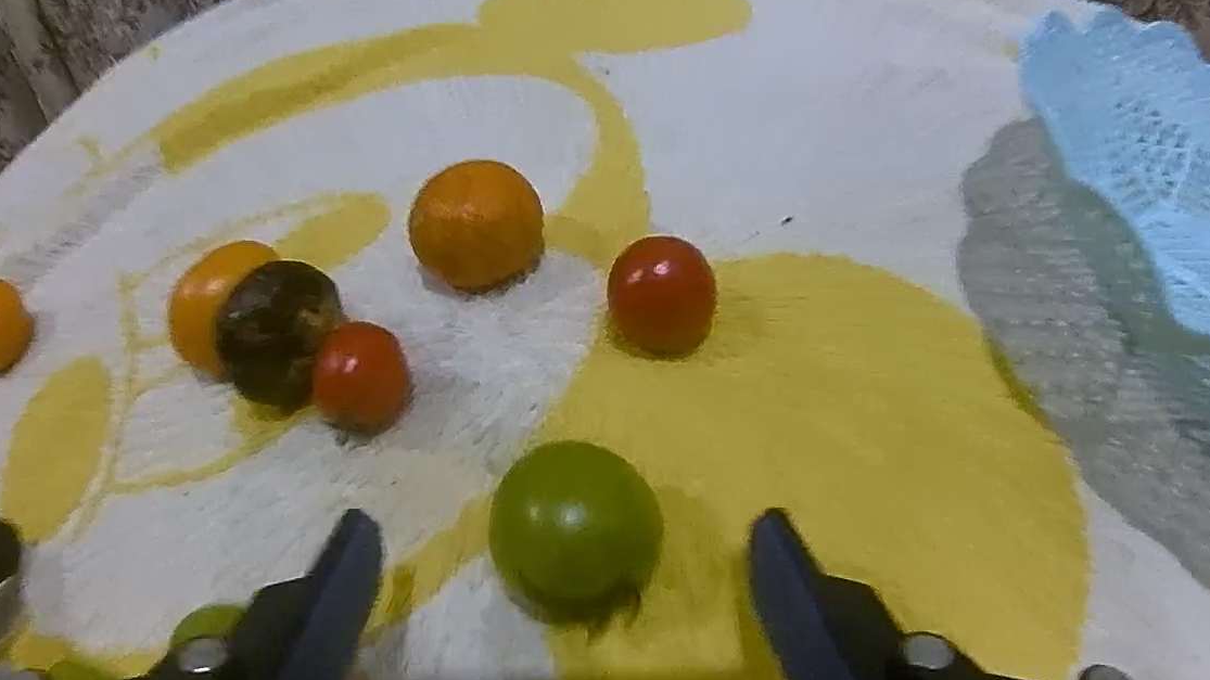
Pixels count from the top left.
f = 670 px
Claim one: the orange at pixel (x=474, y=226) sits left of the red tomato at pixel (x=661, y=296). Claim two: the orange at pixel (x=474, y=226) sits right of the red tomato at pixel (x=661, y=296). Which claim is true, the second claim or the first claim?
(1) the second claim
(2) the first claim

2

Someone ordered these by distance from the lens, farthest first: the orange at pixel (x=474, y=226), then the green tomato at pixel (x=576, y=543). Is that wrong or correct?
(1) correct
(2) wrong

1

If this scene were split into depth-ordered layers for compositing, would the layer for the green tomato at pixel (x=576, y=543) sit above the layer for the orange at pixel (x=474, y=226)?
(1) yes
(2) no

1

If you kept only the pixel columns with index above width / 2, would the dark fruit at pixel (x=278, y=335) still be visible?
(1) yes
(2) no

2

